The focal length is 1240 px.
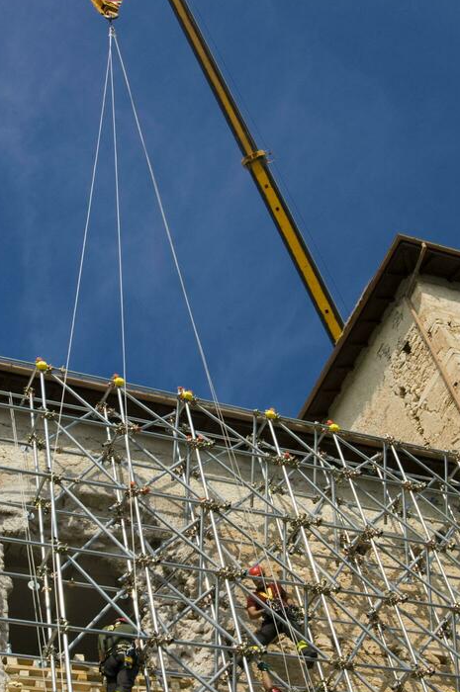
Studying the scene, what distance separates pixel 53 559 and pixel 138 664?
1.15 meters

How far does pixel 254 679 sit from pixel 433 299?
9585 mm

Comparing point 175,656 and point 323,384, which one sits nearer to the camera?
point 175,656

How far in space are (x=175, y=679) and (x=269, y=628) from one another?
0.90 metres

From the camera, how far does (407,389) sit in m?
18.6

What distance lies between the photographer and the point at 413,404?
18289 mm

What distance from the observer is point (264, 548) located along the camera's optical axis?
1114 centimetres

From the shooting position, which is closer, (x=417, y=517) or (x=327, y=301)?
(x=417, y=517)

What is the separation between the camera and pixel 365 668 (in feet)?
36.1

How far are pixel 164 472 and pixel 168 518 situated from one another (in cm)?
47

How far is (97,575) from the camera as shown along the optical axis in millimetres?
12177

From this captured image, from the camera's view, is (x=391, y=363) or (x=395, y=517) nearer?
(x=395, y=517)

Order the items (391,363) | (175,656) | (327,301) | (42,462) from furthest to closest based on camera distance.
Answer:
1. (327,301)
2. (391,363)
3. (42,462)
4. (175,656)

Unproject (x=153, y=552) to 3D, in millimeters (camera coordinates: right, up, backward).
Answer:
(-663, -1794, -10702)

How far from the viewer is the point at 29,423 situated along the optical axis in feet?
38.4

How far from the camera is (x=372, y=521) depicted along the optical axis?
12226 mm

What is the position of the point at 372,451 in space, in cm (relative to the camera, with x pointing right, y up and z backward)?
(157, -116, -1361)

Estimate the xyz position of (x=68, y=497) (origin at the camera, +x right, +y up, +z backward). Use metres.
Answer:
(-1.47, -1.38, -11.20)

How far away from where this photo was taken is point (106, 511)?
11417 millimetres

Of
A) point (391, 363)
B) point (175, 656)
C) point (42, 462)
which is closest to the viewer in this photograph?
point (175, 656)

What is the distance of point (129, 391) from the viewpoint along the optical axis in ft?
39.5

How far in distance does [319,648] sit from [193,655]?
1.14 m

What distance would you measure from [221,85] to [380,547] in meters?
17.4
